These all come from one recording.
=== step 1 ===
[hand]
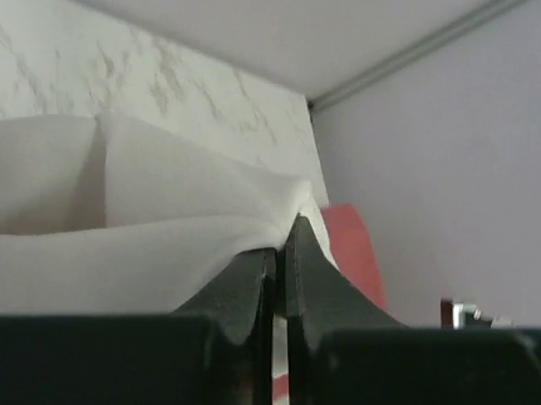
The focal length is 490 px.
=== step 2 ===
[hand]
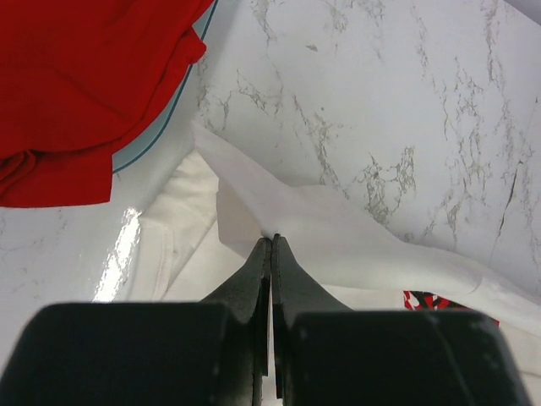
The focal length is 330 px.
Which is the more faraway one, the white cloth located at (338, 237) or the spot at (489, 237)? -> I think the spot at (489, 237).
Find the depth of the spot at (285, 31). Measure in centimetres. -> Close to 32.5 cm.
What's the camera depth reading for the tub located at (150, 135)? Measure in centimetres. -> Somewhere near 22.4 cm.
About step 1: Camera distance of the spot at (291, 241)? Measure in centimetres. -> 12.0 cm or so.
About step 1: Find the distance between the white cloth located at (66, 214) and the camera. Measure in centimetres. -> About 18.2 cm.
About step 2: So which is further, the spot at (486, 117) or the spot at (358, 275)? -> Looks like the spot at (486, 117).
